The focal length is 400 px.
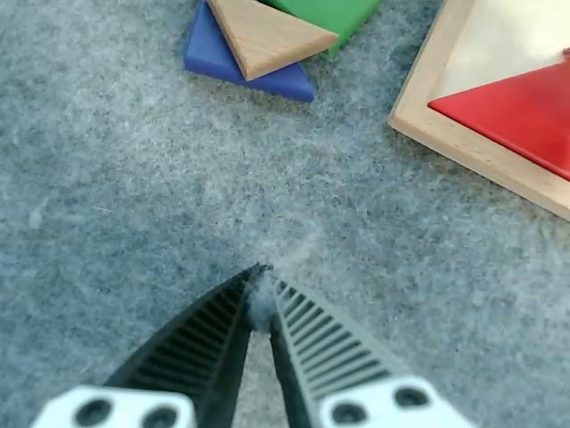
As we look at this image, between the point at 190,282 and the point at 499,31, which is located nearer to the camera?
the point at 190,282

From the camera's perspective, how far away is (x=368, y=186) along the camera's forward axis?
0.15 meters

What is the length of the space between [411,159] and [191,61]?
0.09m

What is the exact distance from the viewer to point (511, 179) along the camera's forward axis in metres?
0.14

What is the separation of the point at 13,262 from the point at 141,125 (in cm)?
6.1

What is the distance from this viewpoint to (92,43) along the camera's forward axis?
0.14 m

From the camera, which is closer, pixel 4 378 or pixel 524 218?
pixel 4 378

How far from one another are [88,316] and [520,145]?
0.522 feet

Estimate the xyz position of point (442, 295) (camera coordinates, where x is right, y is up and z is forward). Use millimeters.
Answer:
(56, -29, 143)

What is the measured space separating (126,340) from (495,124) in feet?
0.48

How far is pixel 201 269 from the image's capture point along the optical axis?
13.7cm

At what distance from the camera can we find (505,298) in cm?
14.5

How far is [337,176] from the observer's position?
14.6 centimetres

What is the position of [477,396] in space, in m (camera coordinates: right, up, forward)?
(0.067, -0.063, 0.139)

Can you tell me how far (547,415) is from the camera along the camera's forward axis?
0.461 feet

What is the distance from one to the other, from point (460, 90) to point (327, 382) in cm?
12.2

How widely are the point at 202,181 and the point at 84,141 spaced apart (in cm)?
4.3

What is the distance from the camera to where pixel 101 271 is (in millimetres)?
134

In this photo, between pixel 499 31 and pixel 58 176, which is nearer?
pixel 58 176

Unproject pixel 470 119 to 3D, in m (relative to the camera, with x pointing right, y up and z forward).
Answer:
(0.066, 0.034, 0.144)

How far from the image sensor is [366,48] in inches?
6.06
